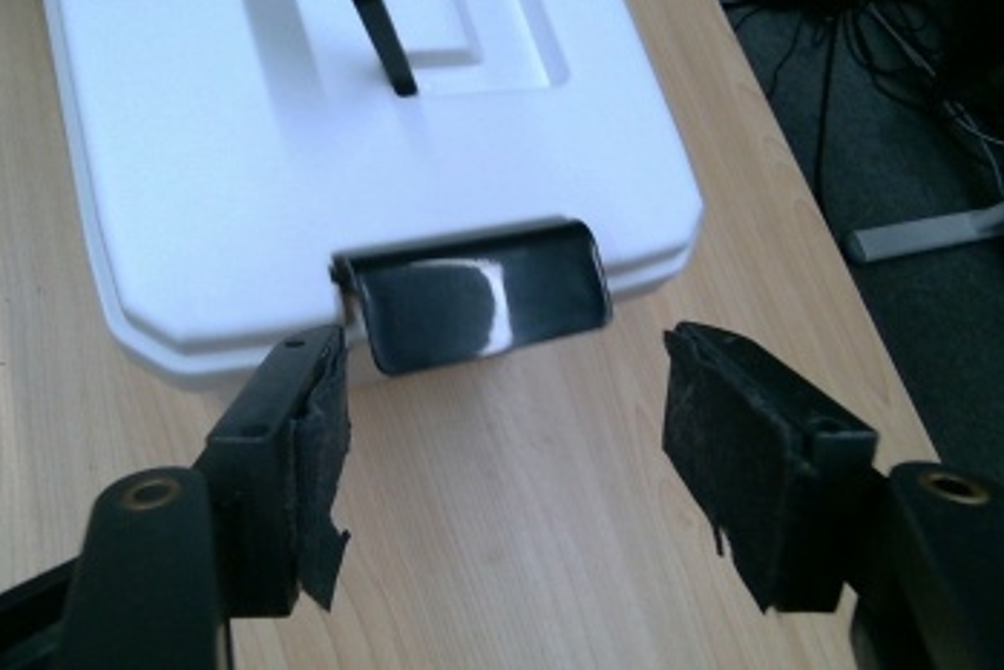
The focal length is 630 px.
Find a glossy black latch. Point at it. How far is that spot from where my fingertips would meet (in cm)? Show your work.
Where the fingertips would meet: at (503, 361), depth ≈ 11.2 cm
Glossy black latch: at (464, 297), depth ≈ 16.5 cm
Ahead = object depth − fingertip depth = 16.5 − 11.2 = 5.3 cm
Right of the fingertips ≈ -0.6 cm
Down from the fingertips ≈ -1.4 cm
Straight-line distance = √(ahead² + right² + down²) = √(5.3² + (-0.6)² + (-1.4)²) = 5.5 cm
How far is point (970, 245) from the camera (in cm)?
137.2
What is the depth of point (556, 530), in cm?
30.4
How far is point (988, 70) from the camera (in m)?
1.444
